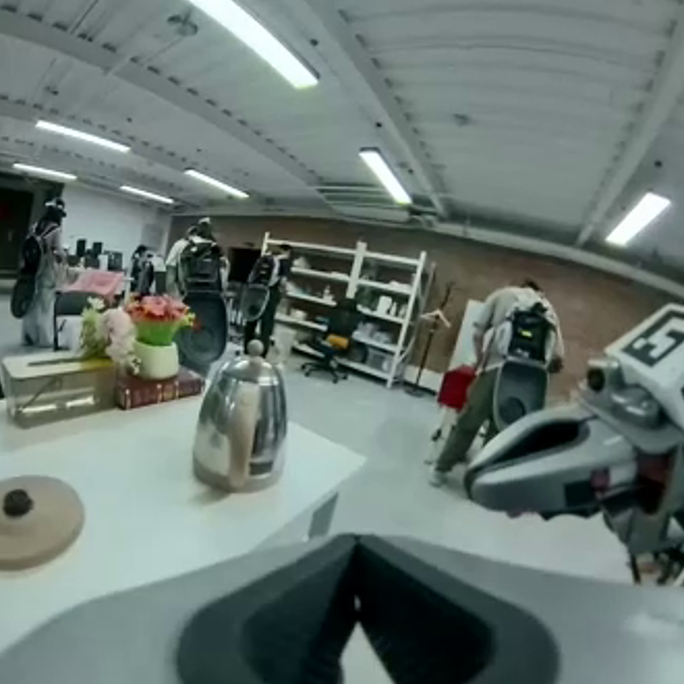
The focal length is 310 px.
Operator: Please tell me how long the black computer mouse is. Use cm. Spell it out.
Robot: not found
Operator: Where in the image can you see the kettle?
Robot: column 241, row 423
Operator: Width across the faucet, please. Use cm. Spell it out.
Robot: can't see any faucet
